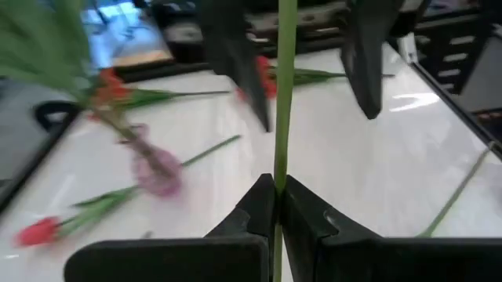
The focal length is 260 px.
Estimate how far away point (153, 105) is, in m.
0.544
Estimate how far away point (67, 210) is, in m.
0.375
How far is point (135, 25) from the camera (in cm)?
349.2
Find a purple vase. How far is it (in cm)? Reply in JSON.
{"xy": [159, 185], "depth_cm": 34.0}
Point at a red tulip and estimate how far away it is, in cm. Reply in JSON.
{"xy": [39, 234], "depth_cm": 31.7}
